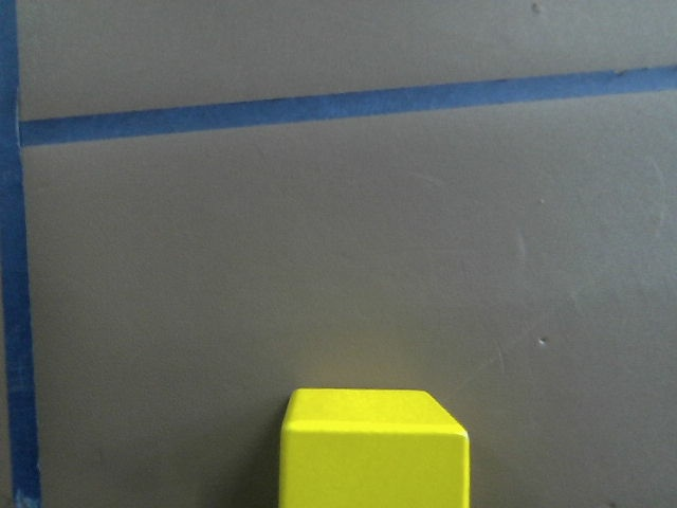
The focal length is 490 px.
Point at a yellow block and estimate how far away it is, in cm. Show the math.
Position in the image: (376, 450)
Edge pixels: (280, 448), (470, 448)
Span in the image = 470 - 280 = 190 px
Physical span ≈ 5.0 cm
Distance = focal length · physical span / span in the image = 490 · 5.0 / 190 = 12.9 cm
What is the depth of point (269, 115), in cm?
18.6
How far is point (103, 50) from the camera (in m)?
0.186
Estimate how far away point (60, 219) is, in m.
0.180
